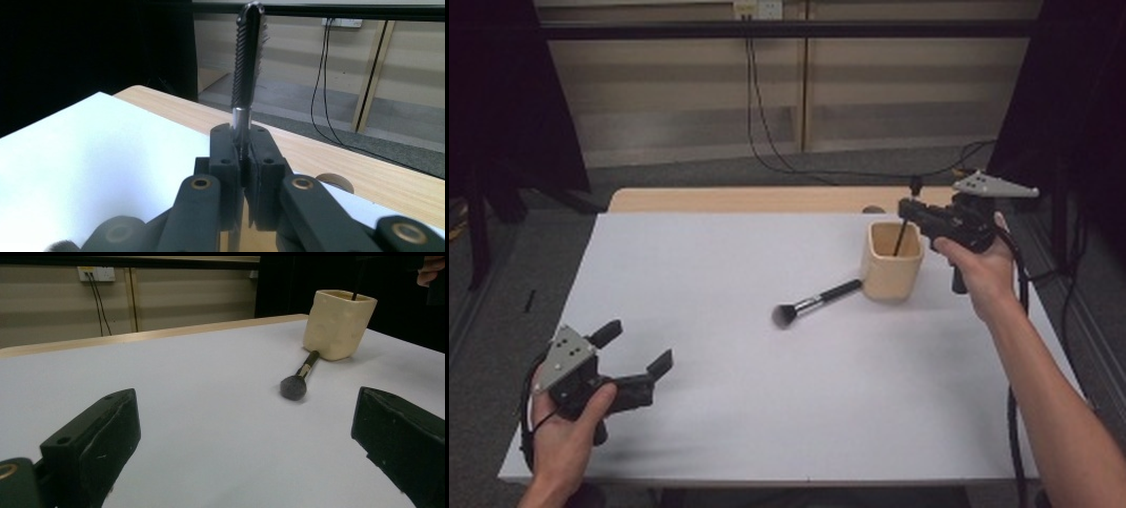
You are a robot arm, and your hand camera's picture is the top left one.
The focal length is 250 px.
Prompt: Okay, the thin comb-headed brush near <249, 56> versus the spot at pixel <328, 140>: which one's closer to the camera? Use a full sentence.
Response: Of the thin comb-headed brush near <249, 56> and the spot at pixel <328, 140>, nearest the camera position is the thin comb-headed brush near <249, 56>.

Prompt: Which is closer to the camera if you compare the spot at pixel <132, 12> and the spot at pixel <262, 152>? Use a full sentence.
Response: Comparing how far the spot at pixel <132, 12> and the spot at pixel <262, 152> are from the camera, the nearer is the spot at pixel <262, 152>.

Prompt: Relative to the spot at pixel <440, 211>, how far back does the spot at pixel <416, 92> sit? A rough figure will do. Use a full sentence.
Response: Relative to the camera, the spot at pixel <416, 92> is deeper than the spot at pixel <440, 211> by 0.88 meters.

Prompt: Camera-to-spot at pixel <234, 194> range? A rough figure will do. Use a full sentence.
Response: The spot at pixel <234, 194> appears at a camera distance of 0.08 meters.

